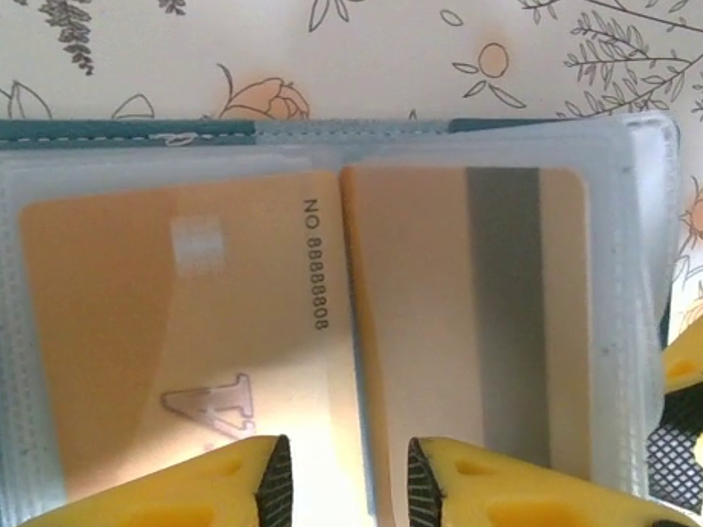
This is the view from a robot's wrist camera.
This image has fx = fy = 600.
<question>Which is nearer the right edge of the frame, the wallet or the card at pixel <469, 268>?</question>
<answer>The card.</answer>
<question>Would a robot be mistaken if it reported that the wallet appears right of the card at pixel <469, 268> in the camera image?</question>
<answer>Yes.</answer>
